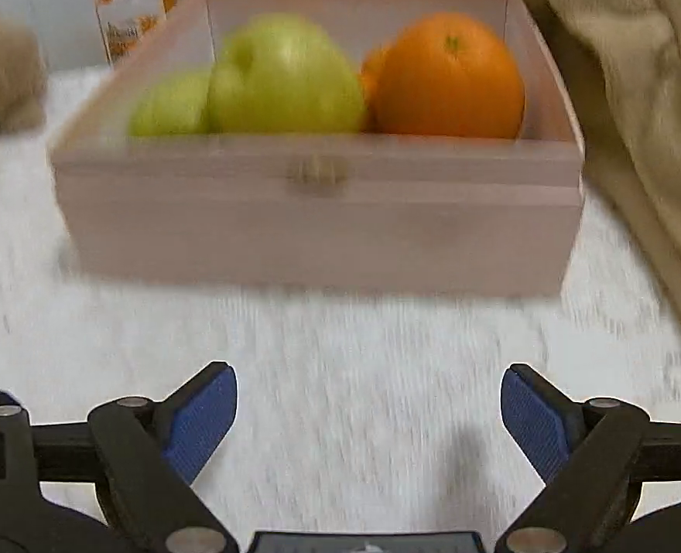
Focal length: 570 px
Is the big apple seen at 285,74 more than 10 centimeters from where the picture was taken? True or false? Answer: true
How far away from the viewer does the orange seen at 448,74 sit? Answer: 8.5 inches
